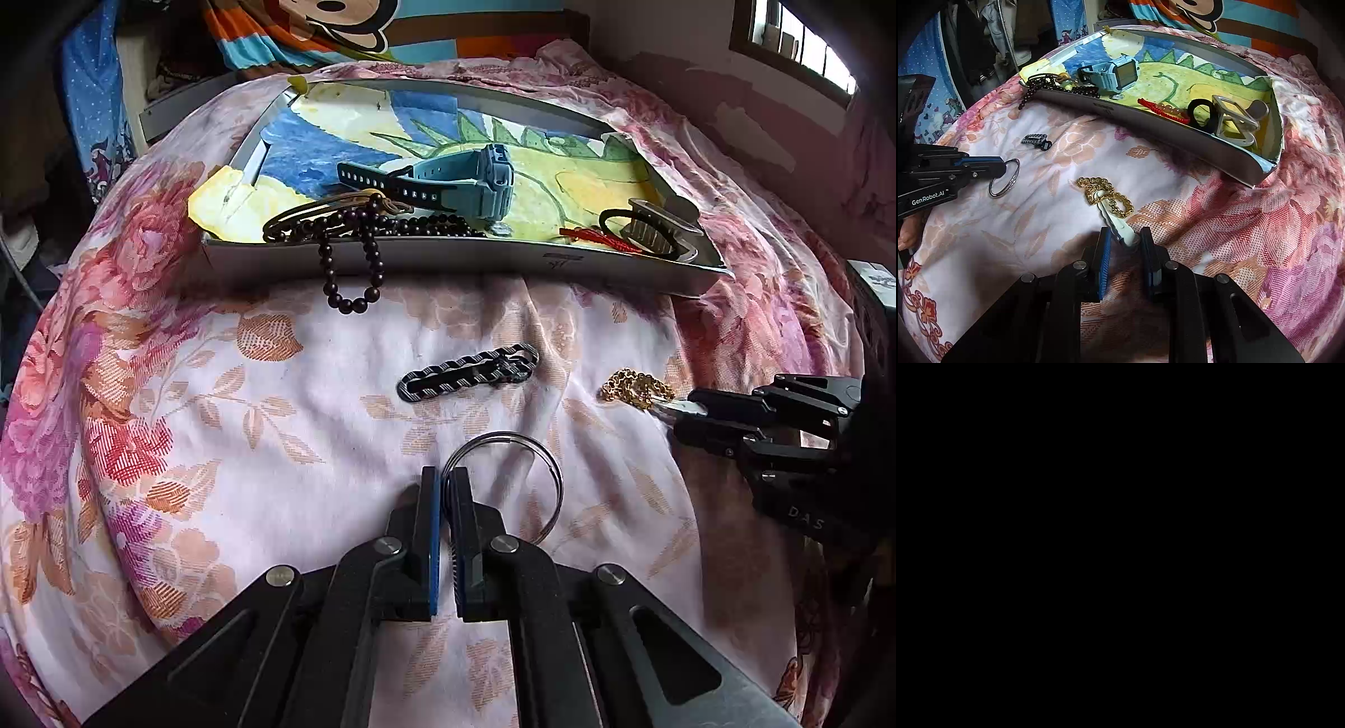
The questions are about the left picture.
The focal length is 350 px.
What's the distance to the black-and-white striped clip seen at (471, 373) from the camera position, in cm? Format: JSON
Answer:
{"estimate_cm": 14.0}
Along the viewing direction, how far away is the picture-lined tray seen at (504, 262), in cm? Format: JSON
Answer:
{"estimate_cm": 16.4}
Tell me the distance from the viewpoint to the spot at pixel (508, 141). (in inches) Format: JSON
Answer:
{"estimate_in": 10.0}
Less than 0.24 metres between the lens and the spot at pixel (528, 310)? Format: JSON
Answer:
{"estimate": true}
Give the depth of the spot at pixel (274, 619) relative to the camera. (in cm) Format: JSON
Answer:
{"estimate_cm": 5.2}
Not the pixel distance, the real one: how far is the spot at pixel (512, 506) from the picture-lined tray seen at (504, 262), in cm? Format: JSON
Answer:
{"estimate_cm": 11.6}
